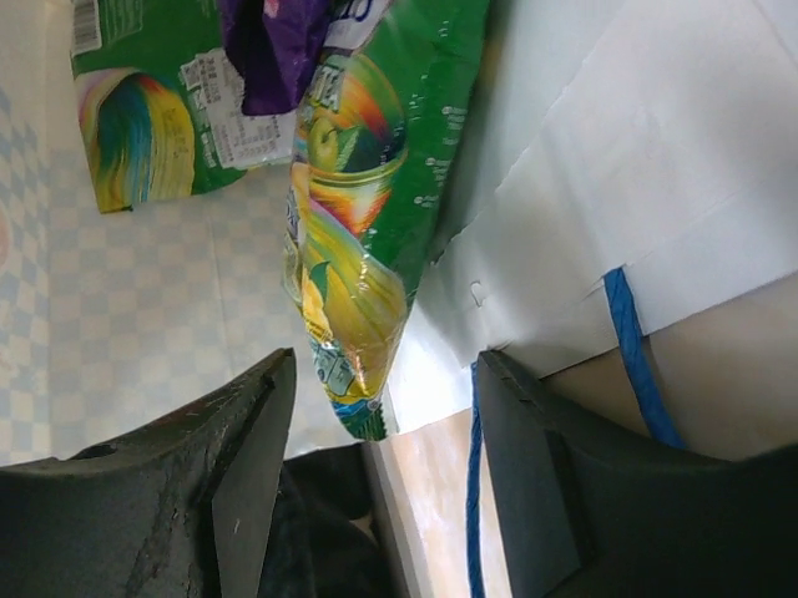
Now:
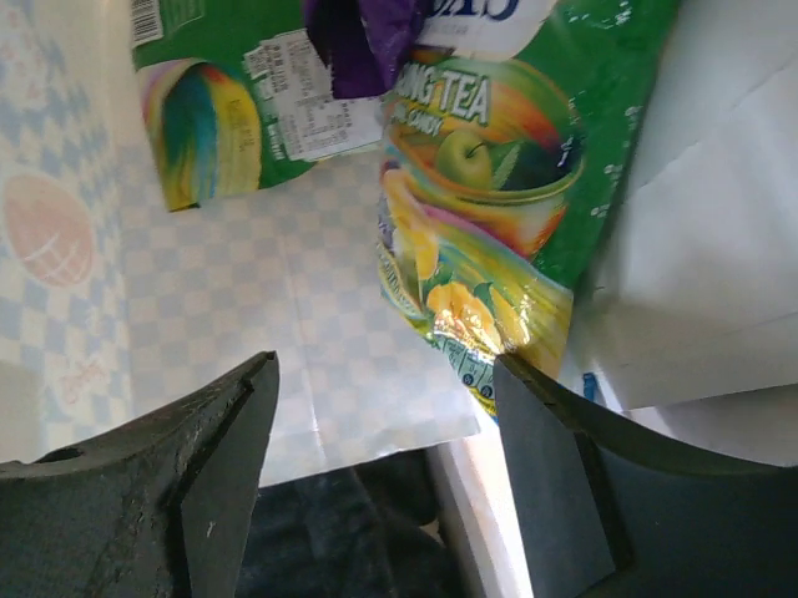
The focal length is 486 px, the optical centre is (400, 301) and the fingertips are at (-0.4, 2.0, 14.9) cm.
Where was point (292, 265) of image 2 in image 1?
[221, 269]
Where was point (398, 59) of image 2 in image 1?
[298, 80]
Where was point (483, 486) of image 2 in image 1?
[403, 480]
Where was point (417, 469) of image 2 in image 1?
[351, 466]
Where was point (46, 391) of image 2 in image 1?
out of view
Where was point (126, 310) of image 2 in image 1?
[47, 307]
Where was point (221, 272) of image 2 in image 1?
[149, 273]
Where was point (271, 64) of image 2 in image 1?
[205, 76]
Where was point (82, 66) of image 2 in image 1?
[18, 70]
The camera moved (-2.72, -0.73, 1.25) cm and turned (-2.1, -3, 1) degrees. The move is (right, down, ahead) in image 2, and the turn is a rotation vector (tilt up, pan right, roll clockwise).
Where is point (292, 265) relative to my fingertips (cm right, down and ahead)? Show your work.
Same point in image 1: (221, 269)
Lens distortion: small
Without the rotation = (221, 269) rotated by (2.1, 3, -1) degrees = (248, 255)
Parallax in x = 248 - 292 = -44 px
Pixels from centre = 248 - 400 = -152 px
Depth = (focal length * move right - pixels from centre * move ahead) / parallax = (486 * (-2.72) - (-152) * 1.25) / (-44) = (-1321.92 - (-190)) / (-44) = -1131.92 / (-44) = 25.7 cm
Right of the camera = (x - centre x) * depth / focal length = (292 - 400) * 25.7 / 486 = -5.7 cm
Down from the camera = (y - centre y) * depth / focal length = (265 - 301) * 25.7 / 486 = -1.9 cm
Offset = (right, down, depth) - fingertips = (-5.7, -1.9, 25.7) - (-0.4, 2.0, 14.9) = (-5.3, -3.9, 10.8) cm
Would the fingertips close on that exact spot? no
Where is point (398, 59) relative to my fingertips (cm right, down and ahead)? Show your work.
Same point in image 1: (298, 80)
Lens distortion: small
Without the rotation = (298, 80) rotated by (2.1, 3, -1) degrees = (319, 62)
Parallax in x = 319 - 398 = -79 px
Pixels from centre = 319 - 400 = -81 px
Depth = (focal length * move right - pixels from centre * move ahead) / parallax = (486 * (-2.72) - (-81) * 1.25) / (-79) = (-1321.92 - (-101.25)) / (-79) = -1220.67 / (-79) = 15.5 cm
Right of the camera = (x - centre x) * depth / focal length = (398 - 400) * 15.5 / 486 = -0.1 cm
Down from the camera = (y - centre y) * depth / focal length = (59 - 301) * 15.5 / 486 = -7.7 cm
Offset = (right, down, depth) - fingertips = (-0.1, -7.7, 15.5) - (-0.4, 2.0, 14.9) = (0.3, -9.7, 0.6) cm
Would the fingertips close on that exact spot? no
